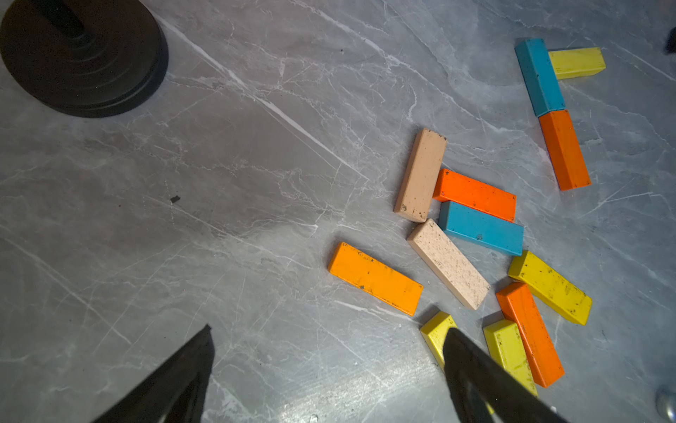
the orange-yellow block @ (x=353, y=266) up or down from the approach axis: down
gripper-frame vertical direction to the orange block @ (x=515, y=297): down
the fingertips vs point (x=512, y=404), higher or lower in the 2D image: higher
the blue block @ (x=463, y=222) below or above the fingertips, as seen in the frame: above
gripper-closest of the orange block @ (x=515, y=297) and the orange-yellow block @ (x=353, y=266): the orange-yellow block
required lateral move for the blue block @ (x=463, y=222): right
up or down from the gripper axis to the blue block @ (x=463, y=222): down
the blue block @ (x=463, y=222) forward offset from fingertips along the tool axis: 0.141 m
